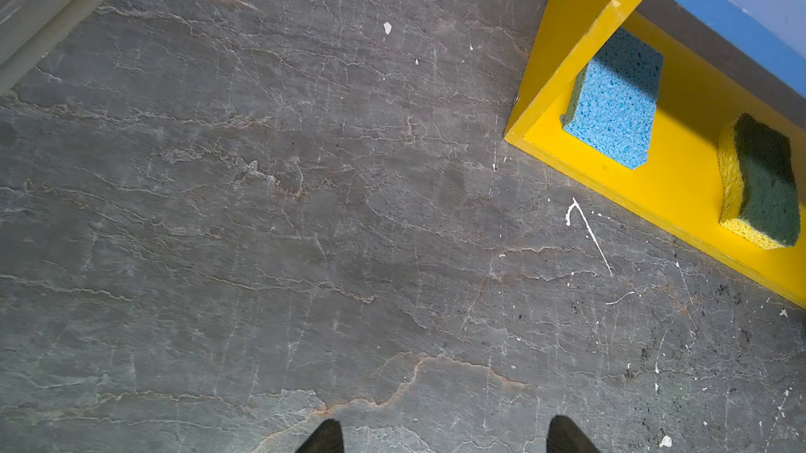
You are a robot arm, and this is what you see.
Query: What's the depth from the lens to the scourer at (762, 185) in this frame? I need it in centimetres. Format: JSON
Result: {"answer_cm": 29.3}
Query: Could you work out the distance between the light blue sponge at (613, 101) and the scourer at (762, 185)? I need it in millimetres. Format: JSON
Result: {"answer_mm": 162}
